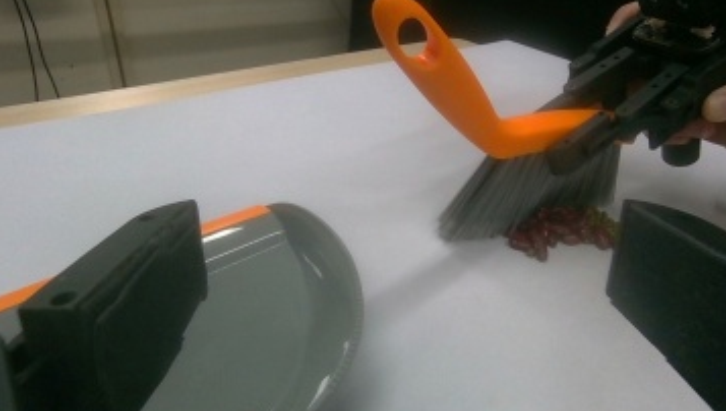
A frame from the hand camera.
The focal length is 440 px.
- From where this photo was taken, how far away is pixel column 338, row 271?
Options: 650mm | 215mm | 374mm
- 215mm
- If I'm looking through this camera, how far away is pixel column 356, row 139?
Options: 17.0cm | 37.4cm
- 37.4cm
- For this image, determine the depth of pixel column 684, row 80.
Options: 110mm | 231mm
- 231mm
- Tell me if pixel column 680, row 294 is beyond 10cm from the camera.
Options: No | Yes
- No
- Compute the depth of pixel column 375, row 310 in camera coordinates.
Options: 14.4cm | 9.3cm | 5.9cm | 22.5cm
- 22.5cm
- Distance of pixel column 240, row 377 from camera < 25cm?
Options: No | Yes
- Yes
